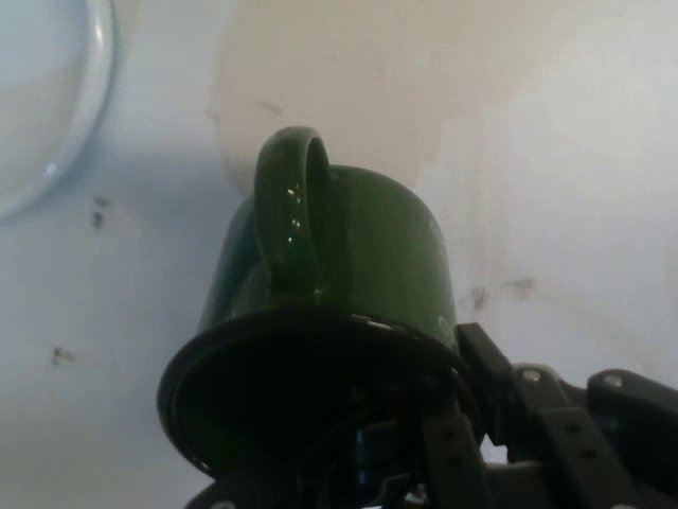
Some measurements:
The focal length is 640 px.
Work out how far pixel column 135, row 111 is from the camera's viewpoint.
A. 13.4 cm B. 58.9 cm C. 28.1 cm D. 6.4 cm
C
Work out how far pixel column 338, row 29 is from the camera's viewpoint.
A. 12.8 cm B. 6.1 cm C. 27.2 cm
C
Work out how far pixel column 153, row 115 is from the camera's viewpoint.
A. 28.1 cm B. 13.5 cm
A
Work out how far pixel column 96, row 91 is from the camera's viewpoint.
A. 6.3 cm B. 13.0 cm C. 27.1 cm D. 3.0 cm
C
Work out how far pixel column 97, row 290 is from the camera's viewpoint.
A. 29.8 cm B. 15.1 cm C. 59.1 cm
A
